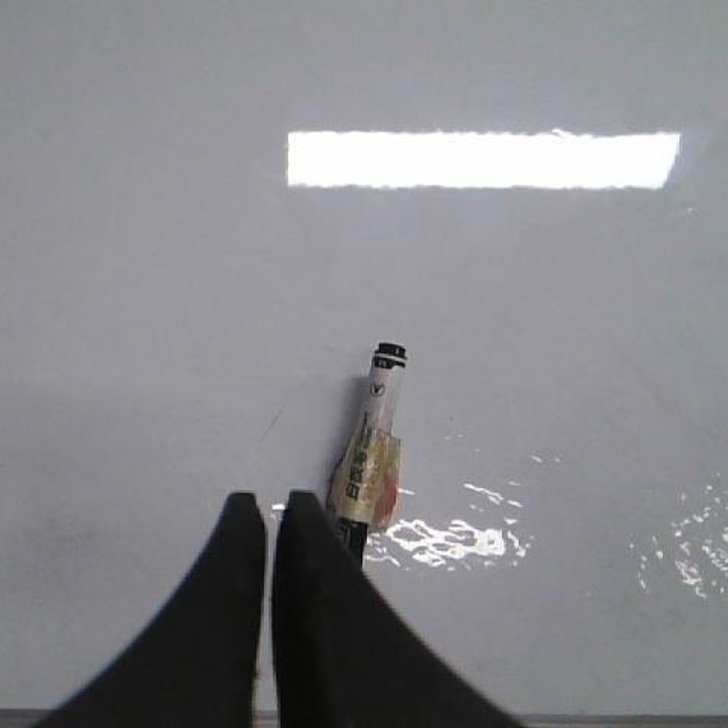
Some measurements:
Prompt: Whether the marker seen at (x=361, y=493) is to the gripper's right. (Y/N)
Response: Y

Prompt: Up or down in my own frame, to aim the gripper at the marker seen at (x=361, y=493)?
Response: Move down.

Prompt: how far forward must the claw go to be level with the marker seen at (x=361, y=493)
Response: About 18.1 cm, forward only.

